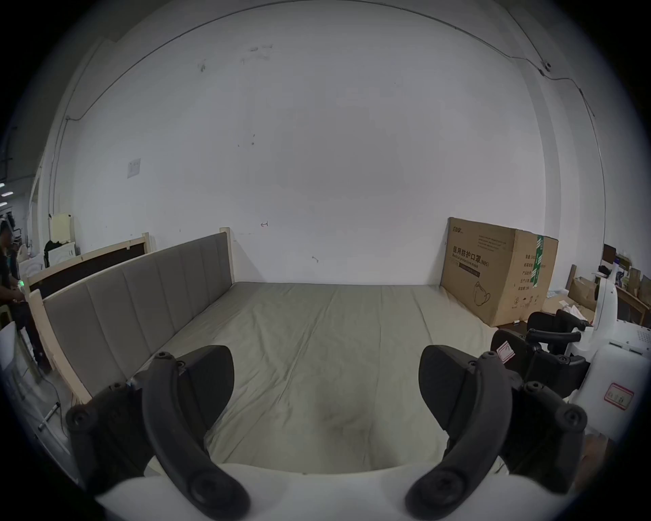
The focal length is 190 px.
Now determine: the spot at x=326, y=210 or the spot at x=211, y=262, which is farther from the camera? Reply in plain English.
The spot at x=326, y=210 is further.
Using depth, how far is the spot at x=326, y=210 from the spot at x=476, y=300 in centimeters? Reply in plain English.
They're about 105.1cm apart.
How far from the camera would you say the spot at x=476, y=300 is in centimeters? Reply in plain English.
Maybe 85.9cm.
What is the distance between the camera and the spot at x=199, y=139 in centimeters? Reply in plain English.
Its depth is about 103.1cm.
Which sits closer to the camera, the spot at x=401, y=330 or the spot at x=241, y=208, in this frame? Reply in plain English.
The spot at x=401, y=330 sits closer.
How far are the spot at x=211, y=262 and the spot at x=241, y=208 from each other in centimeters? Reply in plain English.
42.1cm
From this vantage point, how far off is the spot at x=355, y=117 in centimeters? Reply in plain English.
Looks like 99.6cm.
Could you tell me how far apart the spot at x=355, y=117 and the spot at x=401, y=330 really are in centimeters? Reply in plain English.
Best guess: 124.3cm.
